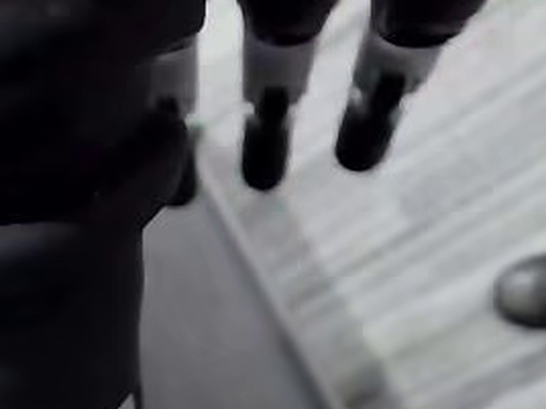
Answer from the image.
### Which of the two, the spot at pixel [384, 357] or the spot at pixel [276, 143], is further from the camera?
spot at pixel [384, 357]

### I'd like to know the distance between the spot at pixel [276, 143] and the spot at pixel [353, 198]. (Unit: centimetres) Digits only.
46.8

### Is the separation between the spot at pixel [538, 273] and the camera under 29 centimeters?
no

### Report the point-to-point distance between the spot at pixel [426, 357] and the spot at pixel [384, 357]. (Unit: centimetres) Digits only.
4.0

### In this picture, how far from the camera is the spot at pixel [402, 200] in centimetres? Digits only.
63.3

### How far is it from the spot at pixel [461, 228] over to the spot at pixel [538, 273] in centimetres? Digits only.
7.8

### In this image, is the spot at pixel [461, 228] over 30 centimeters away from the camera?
yes

